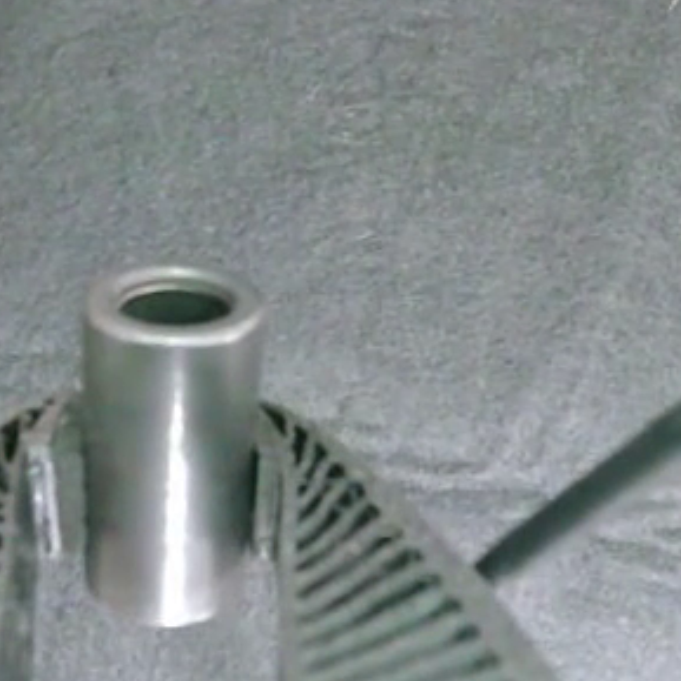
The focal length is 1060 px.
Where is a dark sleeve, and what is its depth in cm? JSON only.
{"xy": [175, 488], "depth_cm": 11.2}
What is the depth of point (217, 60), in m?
0.23
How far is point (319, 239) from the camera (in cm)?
23.3
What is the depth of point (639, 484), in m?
0.24
